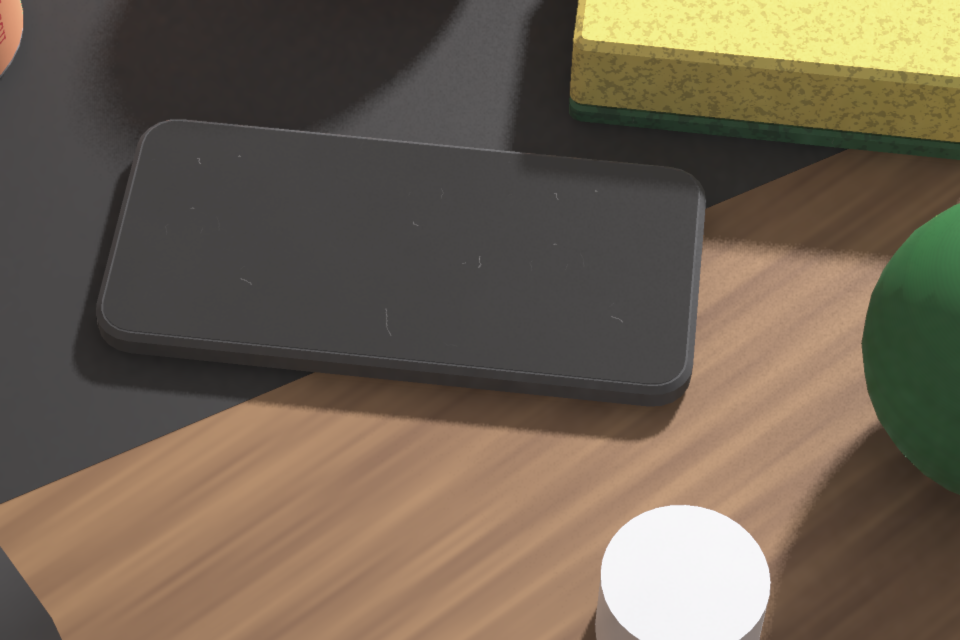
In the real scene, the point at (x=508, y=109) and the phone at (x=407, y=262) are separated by six centimetres, point to point.
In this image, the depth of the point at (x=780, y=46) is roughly sixty-one centimetres.
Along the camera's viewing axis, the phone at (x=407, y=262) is fifty-nine centimetres out.
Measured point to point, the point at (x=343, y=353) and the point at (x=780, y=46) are thirteen centimetres apart.
